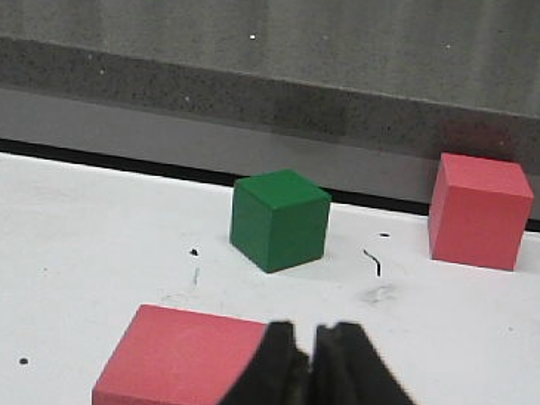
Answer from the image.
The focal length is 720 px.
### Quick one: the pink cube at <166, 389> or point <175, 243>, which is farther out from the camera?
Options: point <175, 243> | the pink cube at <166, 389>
point <175, 243>

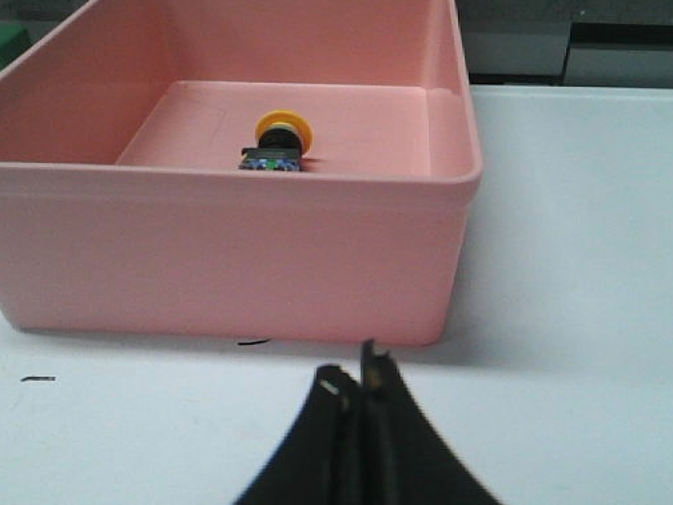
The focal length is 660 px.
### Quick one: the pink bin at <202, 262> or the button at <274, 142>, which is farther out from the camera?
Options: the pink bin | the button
the button

